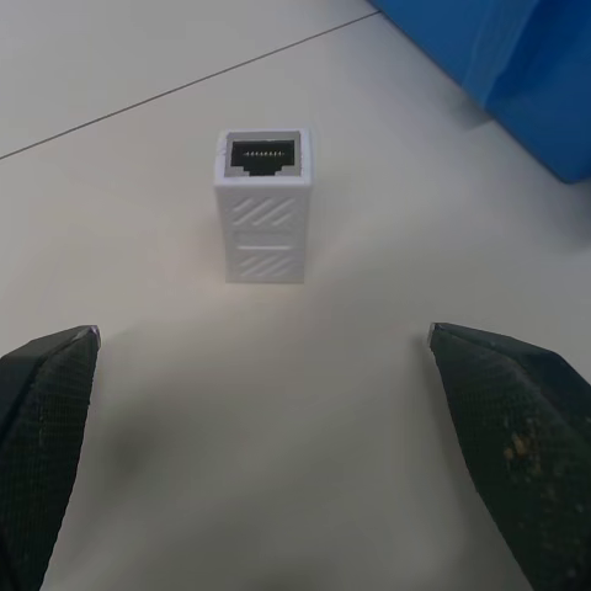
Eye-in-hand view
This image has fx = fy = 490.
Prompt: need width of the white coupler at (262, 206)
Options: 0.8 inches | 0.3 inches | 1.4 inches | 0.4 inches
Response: 0.8 inches

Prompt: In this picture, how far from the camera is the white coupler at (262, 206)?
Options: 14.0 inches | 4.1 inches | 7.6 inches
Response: 4.1 inches

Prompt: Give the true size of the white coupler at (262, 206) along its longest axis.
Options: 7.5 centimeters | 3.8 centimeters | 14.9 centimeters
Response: 3.8 centimeters

